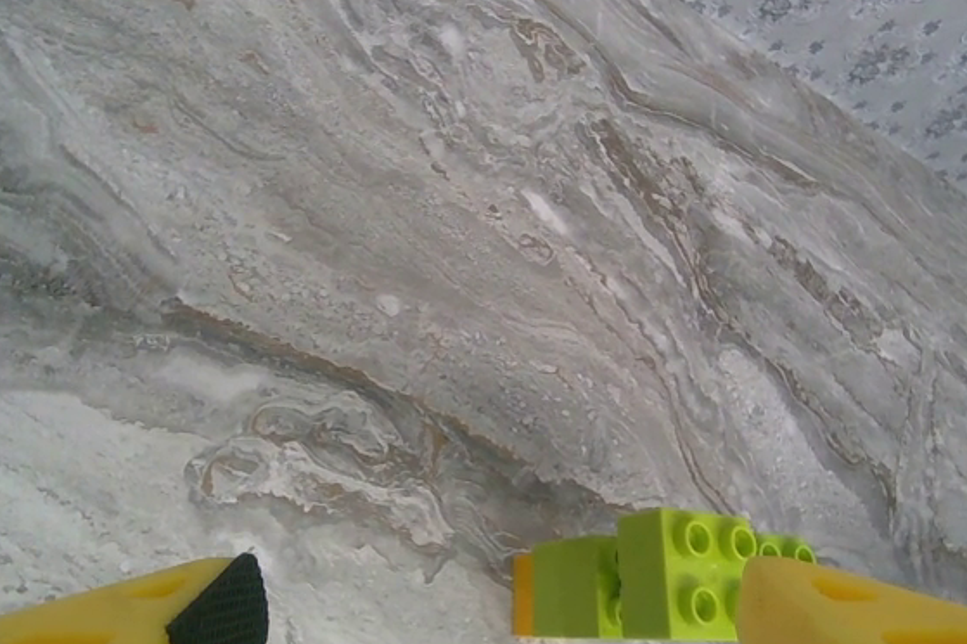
Which edge of the image, left or right, is the gripper closer to than the green toy block near (777, 540) is? -> Left
Suppose the image is rotated so its left edge becomes the top edge. Would the green toy block near (777, 540) be below or above the lime-green lego brick near (576, 598)? -> Below
